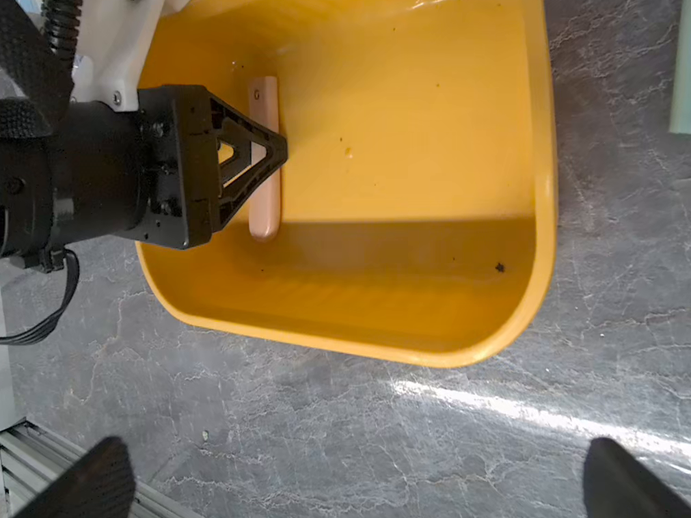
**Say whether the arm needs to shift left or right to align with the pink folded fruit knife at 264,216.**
left

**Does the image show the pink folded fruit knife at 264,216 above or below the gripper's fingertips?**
above

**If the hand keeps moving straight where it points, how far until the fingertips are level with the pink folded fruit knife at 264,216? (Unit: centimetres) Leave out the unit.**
20.0

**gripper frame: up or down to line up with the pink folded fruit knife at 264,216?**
down

